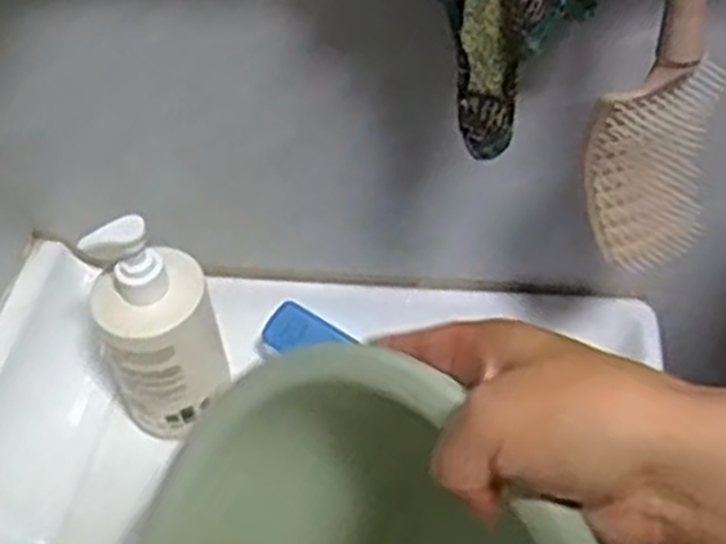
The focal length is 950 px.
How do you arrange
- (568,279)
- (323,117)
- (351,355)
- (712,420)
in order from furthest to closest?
1. (568,279)
2. (323,117)
3. (351,355)
4. (712,420)

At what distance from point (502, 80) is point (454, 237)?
0.809 feet

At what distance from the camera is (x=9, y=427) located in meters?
0.666

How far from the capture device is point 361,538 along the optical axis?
0.553 meters

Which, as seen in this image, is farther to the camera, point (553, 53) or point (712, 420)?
point (553, 53)

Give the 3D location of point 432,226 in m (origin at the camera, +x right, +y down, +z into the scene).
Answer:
(0.050, -0.034, 0.693)

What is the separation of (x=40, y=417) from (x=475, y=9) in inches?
17.44

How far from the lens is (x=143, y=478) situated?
735 millimetres

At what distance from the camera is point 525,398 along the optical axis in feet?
1.054

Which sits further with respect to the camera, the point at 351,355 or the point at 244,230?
the point at 244,230

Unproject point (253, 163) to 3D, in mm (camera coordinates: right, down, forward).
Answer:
(-81, -80, 693)

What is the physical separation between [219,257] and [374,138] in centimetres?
18.2

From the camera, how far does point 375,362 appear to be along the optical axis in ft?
1.328

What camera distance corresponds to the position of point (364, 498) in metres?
0.551

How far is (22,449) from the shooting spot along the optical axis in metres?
0.670

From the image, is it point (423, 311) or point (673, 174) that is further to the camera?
point (423, 311)

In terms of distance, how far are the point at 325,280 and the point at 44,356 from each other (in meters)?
0.219

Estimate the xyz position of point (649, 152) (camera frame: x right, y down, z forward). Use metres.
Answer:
(0.152, -0.064, 0.512)

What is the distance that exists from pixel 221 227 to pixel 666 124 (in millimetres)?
361

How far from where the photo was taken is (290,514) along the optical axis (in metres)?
0.552

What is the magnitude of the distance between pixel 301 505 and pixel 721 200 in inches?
13.26

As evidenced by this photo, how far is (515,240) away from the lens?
0.688m

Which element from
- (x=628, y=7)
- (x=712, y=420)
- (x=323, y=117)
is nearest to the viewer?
(x=712, y=420)
